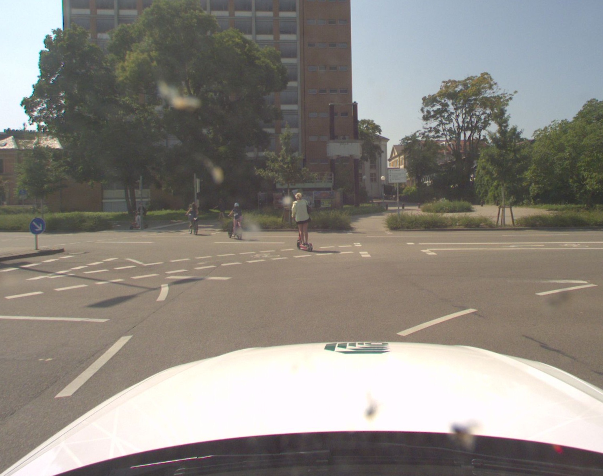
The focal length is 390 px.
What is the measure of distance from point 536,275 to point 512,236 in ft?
28.3

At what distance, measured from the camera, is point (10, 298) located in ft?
24.7

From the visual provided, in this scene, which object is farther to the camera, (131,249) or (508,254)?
(131,249)

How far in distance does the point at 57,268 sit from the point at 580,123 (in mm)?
28332

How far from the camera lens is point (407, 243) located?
14452 mm

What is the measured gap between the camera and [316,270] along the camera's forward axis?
905 cm

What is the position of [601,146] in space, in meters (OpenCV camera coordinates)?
(18.59, -5.47, 21.50)

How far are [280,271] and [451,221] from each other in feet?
49.2

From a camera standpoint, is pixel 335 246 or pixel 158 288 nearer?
pixel 158 288

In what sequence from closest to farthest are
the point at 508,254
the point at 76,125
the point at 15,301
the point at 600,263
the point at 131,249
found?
the point at 15,301
the point at 600,263
the point at 508,254
the point at 131,249
the point at 76,125

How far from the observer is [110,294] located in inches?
295

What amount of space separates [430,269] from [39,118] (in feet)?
118

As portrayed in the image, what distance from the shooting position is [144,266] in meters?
10.9

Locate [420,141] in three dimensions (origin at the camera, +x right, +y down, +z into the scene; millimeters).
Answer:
(18625, -14829, 57717)

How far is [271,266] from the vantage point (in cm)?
985

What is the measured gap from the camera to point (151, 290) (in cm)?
758

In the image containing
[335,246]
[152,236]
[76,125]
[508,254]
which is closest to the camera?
[508,254]

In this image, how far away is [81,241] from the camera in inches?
795

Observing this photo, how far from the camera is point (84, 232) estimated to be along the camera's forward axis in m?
27.3

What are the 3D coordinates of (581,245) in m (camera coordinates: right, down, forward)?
(9.26, 0.29, 11.92)

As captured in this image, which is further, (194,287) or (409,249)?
(409,249)

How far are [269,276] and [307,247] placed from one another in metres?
4.53

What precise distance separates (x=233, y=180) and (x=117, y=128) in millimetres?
9521
